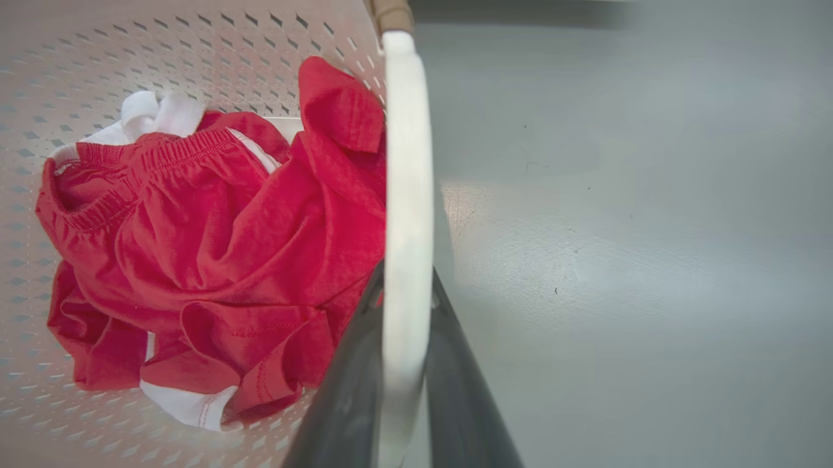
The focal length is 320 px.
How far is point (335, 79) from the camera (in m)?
0.163
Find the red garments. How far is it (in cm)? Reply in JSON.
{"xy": [215, 259], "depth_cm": 17.0}
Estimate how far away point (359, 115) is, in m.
0.166
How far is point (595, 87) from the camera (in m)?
0.228
